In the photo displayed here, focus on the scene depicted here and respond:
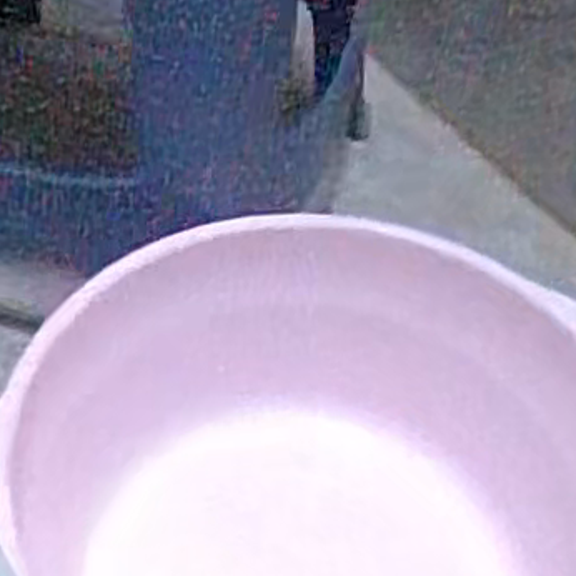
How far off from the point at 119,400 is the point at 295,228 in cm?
12.6

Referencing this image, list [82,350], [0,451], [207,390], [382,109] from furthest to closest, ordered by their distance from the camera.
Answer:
1. [382,109]
2. [207,390]
3. [82,350]
4. [0,451]

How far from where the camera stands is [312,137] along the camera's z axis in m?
0.817

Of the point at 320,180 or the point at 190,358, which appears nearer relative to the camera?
the point at 190,358

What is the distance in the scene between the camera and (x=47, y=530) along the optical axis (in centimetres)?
51.1

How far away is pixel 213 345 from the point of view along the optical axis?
563 mm

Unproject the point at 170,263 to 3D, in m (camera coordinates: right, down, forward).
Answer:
(-0.056, -0.011, 0.534)

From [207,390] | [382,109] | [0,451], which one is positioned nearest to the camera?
[0,451]

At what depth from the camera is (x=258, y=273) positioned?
0.544 m

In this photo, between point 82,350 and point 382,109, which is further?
point 382,109

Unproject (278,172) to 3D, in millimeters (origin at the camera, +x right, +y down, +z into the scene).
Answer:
(-7, -87, 851)

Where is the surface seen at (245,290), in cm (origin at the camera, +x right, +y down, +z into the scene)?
(-2.1, 0.1, 54.9)

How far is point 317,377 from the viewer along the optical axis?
0.574 m

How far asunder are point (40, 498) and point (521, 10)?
1.316ft

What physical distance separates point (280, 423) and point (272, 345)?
0.044m

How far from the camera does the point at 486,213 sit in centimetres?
76.8

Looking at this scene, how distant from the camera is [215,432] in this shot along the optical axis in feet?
1.900

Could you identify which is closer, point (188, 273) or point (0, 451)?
point (0, 451)

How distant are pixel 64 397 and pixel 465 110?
0.366m

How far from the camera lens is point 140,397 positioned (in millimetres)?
566

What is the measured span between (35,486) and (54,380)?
0.158ft

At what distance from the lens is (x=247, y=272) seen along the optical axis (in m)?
0.544

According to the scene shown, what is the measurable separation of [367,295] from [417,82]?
255mm
